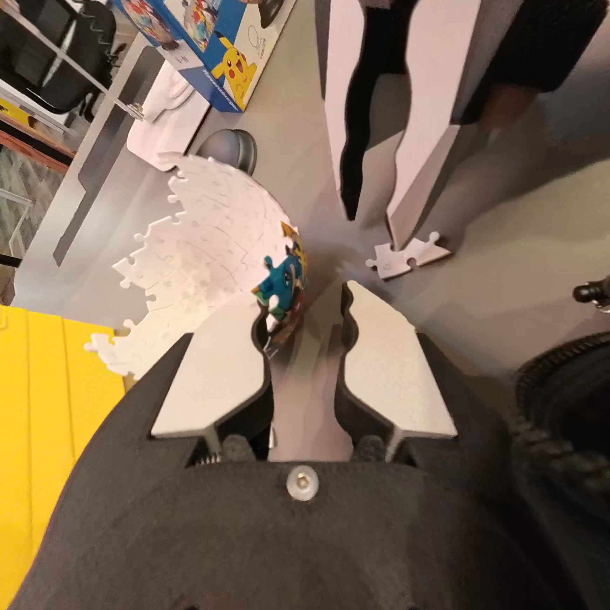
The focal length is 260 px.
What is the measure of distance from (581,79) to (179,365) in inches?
9.20

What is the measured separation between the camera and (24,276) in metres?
0.509

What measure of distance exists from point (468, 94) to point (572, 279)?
0.100 meters

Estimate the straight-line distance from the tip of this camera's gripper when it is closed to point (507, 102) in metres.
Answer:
0.159

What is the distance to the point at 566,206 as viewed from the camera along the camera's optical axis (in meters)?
0.126

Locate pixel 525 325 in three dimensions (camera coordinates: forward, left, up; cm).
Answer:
(12.6, -10.8, -1.0)

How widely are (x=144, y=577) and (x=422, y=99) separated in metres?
0.145

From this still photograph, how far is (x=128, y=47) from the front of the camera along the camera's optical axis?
98.00 inches

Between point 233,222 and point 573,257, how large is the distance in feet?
0.599

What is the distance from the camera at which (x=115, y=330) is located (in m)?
0.307

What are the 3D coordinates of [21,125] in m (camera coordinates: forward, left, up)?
(1.799, 1.994, 1.261)

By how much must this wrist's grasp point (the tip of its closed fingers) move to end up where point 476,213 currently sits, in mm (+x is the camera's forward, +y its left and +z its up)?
(3, -97, 42)

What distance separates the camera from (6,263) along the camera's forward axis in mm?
1307

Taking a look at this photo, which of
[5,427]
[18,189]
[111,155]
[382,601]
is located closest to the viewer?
[382,601]

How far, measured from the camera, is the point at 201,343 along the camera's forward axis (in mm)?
87

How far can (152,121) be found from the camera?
0.350 meters

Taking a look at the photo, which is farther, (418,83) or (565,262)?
(565,262)

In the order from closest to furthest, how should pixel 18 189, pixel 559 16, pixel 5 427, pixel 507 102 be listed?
pixel 559 16 → pixel 507 102 → pixel 5 427 → pixel 18 189

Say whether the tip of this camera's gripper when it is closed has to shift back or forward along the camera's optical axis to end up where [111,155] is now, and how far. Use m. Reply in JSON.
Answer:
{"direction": "forward", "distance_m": 0.270}

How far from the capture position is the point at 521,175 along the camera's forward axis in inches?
5.43

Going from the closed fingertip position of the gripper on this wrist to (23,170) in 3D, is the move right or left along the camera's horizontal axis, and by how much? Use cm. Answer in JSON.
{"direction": "left", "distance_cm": 377.7}

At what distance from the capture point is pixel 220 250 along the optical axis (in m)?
0.184

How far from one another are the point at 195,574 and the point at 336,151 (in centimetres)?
16.6

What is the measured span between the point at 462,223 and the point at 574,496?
0.144 meters

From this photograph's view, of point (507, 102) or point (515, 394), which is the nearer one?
point (515, 394)

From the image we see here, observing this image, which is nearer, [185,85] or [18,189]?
[185,85]

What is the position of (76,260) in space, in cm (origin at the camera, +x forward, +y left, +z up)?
(40.2, 35.9, 7.1)
